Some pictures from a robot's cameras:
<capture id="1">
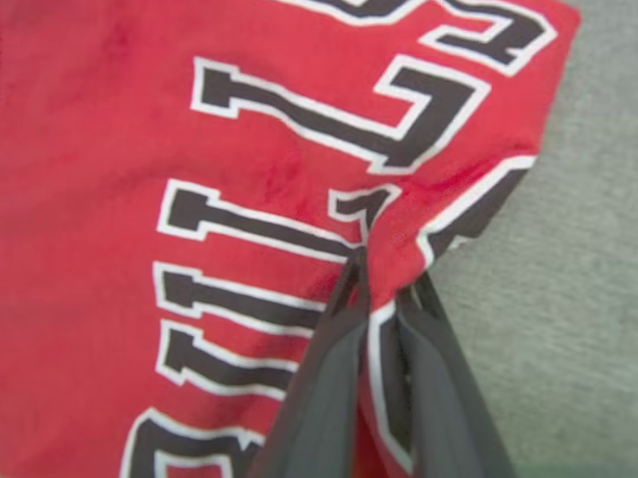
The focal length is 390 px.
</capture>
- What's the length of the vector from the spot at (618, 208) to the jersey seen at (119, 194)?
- 14cm
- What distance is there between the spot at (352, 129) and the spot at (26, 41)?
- 11cm
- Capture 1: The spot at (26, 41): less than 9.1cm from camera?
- No
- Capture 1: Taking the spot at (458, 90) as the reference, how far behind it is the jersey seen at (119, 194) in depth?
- 3cm
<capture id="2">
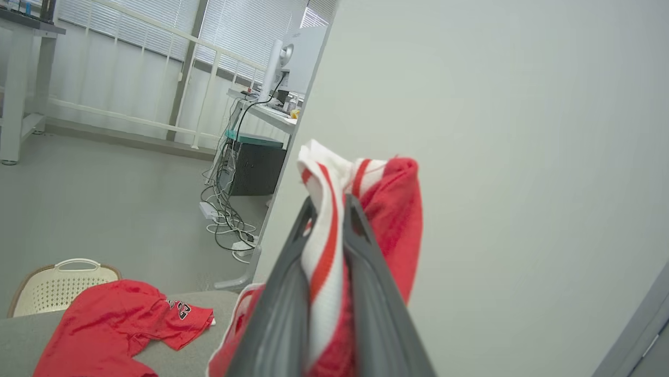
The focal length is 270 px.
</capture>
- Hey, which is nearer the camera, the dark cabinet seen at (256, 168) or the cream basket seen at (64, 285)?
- The cream basket
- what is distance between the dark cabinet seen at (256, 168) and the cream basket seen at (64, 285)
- 137cm
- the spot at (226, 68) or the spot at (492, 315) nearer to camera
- The spot at (492, 315)
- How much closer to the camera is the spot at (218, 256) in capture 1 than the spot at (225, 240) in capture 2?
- 171cm
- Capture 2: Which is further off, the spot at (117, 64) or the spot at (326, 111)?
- The spot at (117, 64)
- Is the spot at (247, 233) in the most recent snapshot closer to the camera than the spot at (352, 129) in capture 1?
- No
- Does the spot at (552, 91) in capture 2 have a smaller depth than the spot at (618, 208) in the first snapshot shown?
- No
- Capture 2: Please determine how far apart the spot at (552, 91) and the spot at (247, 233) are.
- 196cm
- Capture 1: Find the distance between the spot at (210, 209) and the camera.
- 11cm
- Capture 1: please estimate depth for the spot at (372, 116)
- 10cm
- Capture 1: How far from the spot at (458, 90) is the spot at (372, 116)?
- 2cm
